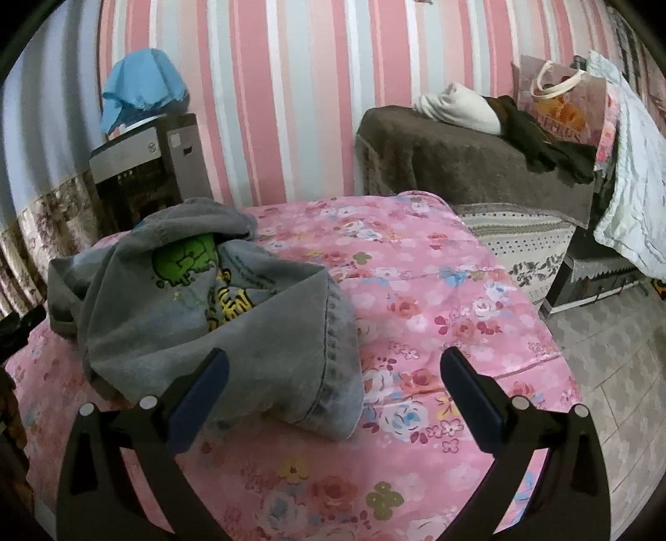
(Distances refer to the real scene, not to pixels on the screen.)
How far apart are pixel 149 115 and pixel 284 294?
0.915 meters

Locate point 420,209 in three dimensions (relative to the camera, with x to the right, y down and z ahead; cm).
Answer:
(17.4, -12.8, 48.6)

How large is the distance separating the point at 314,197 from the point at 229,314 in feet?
2.860

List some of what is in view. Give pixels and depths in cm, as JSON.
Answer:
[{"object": "jacket", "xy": [233, 329], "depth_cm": 17.3}, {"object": "brown-covered sofa", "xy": [458, 167], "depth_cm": 49.8}]

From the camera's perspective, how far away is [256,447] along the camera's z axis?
0.168m

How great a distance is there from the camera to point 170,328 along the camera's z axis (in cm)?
20.4

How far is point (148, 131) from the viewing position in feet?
1.732

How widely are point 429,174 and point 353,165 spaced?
50.8cm

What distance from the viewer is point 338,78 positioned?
0.748 meters

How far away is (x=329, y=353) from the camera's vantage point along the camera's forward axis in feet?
0.613

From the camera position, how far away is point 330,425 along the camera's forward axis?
0.164m

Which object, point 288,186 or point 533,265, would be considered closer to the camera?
point 533,265

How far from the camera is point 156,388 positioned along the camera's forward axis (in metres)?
0.130

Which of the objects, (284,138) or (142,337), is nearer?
(142,337)

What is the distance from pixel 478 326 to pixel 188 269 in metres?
0.333

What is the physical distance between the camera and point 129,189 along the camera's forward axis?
0.632 metres

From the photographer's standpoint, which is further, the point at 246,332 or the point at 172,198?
the point at 172,198

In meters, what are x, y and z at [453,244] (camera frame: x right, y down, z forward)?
(0.195, -0.048, 0.384)
